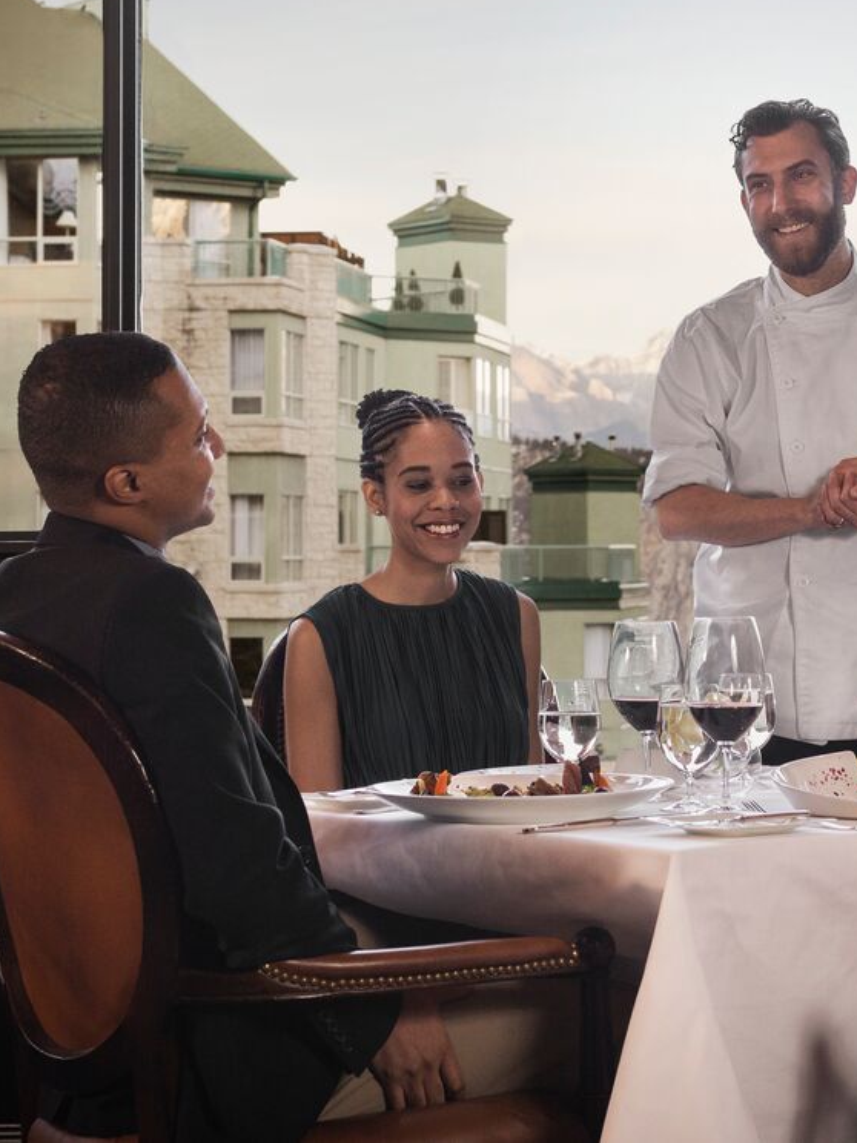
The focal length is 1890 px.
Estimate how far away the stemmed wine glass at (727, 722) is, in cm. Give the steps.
Edges: (727, 618), (727, 804)
Real span ≈ 19.9 cm
Span in pixels = 804 - 618 = 186 px
Distance = focal length · real span / span in pixels = 1890 · 19.9 / 186 = 202.2 cm
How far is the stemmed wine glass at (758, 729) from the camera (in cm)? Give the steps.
Edges: (772, 683), (739, 776)
Real span ≈ 10.7 cm
Span in pixels = √((772 - 739)² + (776 - 683)²) = 99 px
Distance = focal length · real span / span in pixels = 1890 · 10.7 / 99 = 204.3 cm
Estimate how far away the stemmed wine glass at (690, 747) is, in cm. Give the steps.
Edges: (675, 686), (687, 796)
Real span ≈ 12.1 cm
Span in pixels = √((687 - 675)² + (796 - 686)²) = 111 px
Distance = focal length · real span / span in pixels = 1890 · 12.1 / 111 = 206.0 cm
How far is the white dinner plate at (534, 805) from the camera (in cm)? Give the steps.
Edges: (379, 800), (672, 786)
Real span ≈ 31.6 cm
Span in pixels = √((672 - 379)² + (800 - 786)²) = 293 px
Distance = focal length · real span / span in pixels = 1890 · 31.6 / 293 = 203.8 cm
